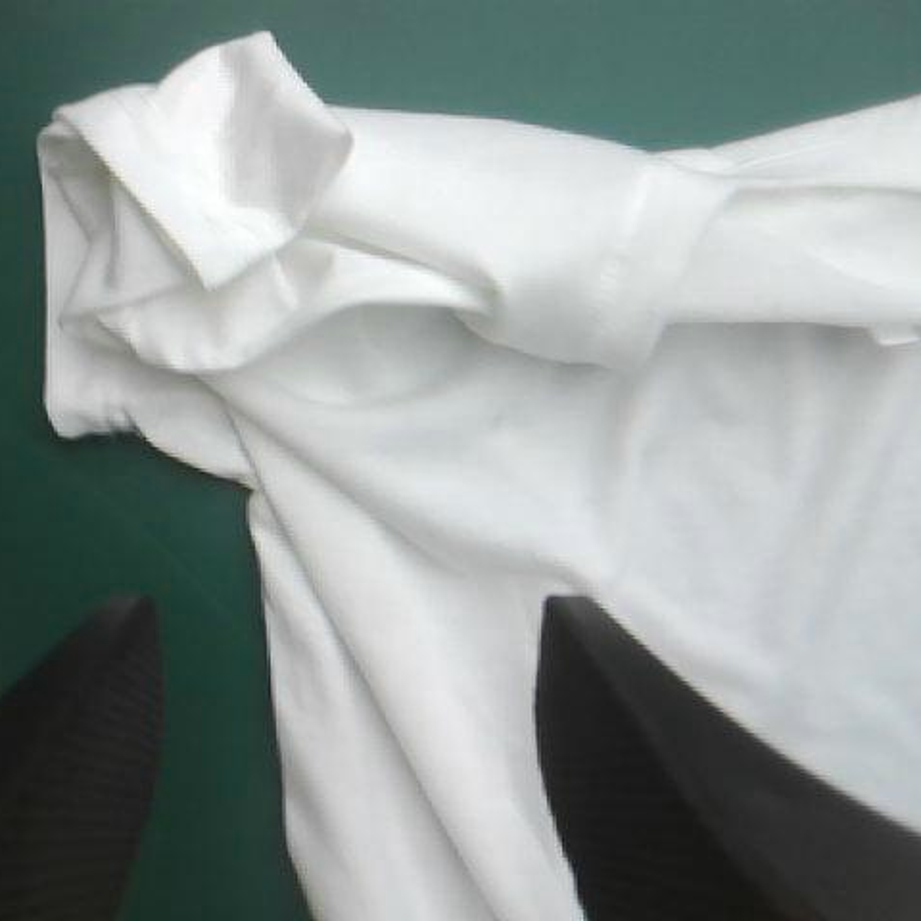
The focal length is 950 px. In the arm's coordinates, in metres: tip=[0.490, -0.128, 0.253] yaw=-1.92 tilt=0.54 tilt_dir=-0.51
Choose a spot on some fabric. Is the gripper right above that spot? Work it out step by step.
Fabric: at (501, 365)
Where the gripper would land: (303, 614)
Gap right in the picture ≈ 0.063 m
Gap up in the picture ≈ 0.074 m
Picture right, in the arm's axes = (cos(yaw), sin(yaw)) = (cos(-1.92), sin(-1.92)) = (-0.342, -0.940)
Picture up, in the arm's axes = (-sin(yaw), cos(yaw)) = (0.940, -0.342)
Move = gap right × picture right + gap up × picture up = 0.063 × (-0.342, -0.940) + 0.074 × (0.940, -0.342) = (0.048, -0.085) m
New position = tip + move = (0.490, -0.128) + (0.048, -0.085) = (0.538, -0.213) m
Distance to move = √(0.048² + (-0.085)²) = 0.098 m
Lined up (within 0.02 m)? 0.098 ≥ 0.02, so no
